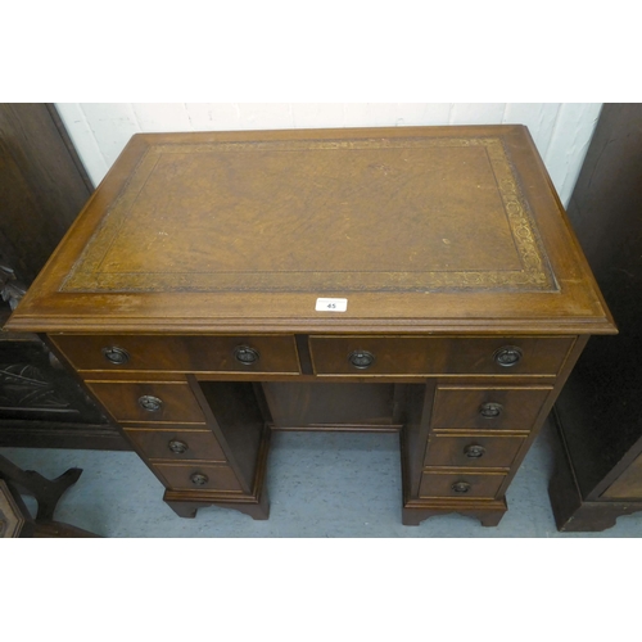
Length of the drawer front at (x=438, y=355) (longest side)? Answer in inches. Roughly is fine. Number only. 16
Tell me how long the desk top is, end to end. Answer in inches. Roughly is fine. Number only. 34
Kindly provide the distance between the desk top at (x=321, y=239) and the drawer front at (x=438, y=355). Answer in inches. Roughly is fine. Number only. 11
